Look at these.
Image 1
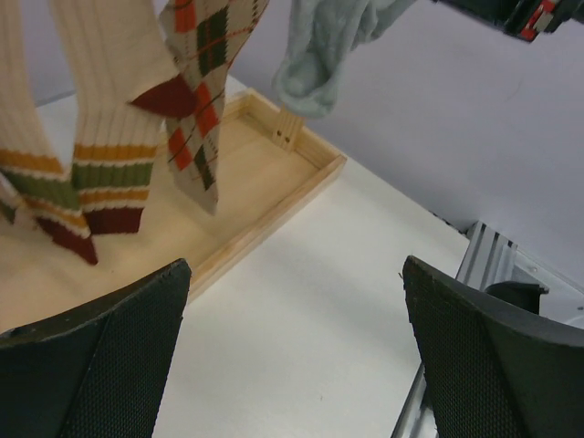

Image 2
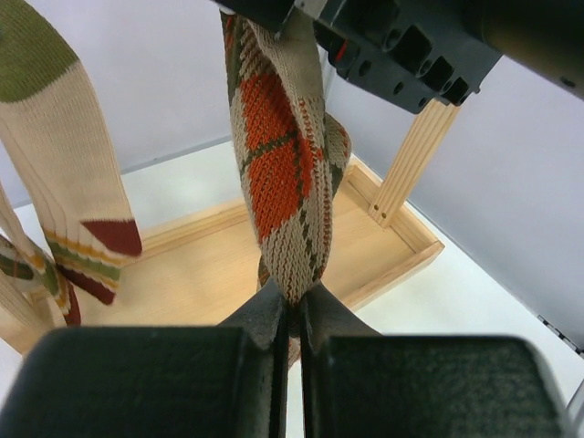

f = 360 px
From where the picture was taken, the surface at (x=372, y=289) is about 51 cm away.
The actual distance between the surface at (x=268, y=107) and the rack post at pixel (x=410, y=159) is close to 48 cm.
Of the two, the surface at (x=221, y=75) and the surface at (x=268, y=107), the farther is the surface at (x=221, y=75).
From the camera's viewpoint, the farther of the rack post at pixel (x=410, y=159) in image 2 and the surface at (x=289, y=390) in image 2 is the rack post at pixel (x=410, y=159) in image 2.
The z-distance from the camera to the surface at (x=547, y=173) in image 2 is 56 cm.
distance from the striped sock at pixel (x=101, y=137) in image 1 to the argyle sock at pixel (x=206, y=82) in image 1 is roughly 10 cm
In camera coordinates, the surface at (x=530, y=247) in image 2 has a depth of 62 cm.
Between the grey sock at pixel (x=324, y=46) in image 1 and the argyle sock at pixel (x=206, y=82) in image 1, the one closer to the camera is the grey sock.
